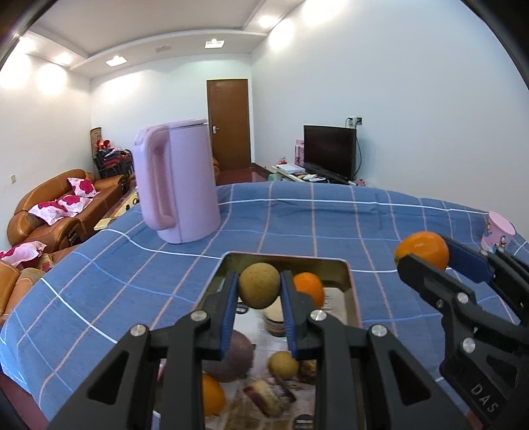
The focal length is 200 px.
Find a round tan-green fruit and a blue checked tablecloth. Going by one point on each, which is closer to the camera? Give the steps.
Round tan-green fruit: pixel (259, 285), depth ≈ 10.5 cm
Blue checked tablecloth: pixel (331, 218), depth ≈ 37.8 cm
Compare the depths: 10.5 < 37.8
Answer: round tan-green fruit
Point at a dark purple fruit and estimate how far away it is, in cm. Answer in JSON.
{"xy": [236, 353], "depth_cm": 12.9}
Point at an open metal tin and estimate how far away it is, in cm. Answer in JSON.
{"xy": [351, 291], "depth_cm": 18.1}
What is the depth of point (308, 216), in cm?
38.9
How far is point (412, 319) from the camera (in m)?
0.171
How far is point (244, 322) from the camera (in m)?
0.198
